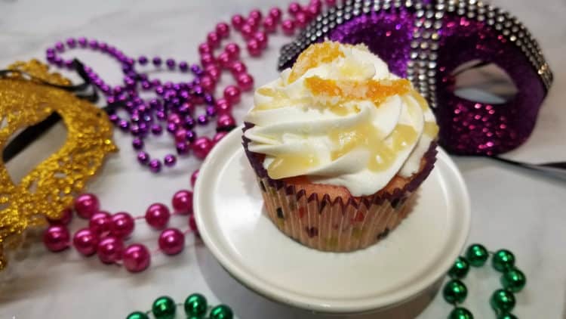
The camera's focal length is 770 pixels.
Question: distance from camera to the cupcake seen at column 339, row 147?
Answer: 29.3 cm

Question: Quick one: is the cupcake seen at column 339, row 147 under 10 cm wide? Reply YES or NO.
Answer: YES

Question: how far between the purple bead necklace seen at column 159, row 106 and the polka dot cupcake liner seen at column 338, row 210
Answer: 15.4 cm

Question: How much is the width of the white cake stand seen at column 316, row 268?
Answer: 10.8 cm

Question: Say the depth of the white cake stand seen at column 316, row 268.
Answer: 31.6 cm

